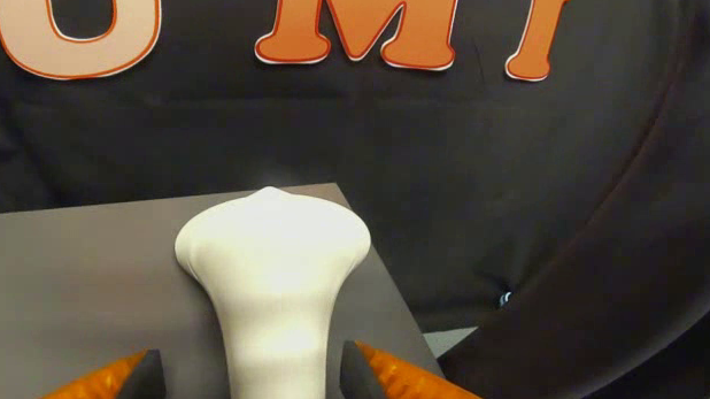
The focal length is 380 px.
* **the surface at (30,231) range from camera:** 213 mm
* **the surface at (228,183) depth (from camera):** 715 mm
* **camera range to the surface at (439,216):** 856 mm
* **the surface at (498,48) to the surface at (285,90) straight line:** 409 mm
* **depth to the surface at (498,48):** 621 mm
